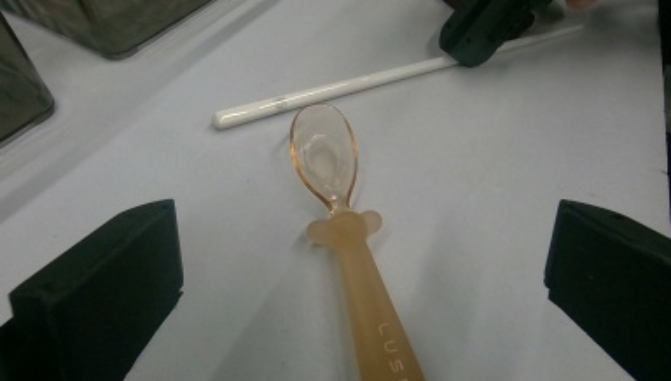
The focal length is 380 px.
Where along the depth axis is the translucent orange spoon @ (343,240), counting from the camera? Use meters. 0.135
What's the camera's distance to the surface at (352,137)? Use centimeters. 17.5
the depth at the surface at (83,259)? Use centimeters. 6.3
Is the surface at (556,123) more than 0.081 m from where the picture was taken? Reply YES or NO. YES
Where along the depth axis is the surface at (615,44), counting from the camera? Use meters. 0.248
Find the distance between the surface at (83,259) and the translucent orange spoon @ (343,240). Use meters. 0.086
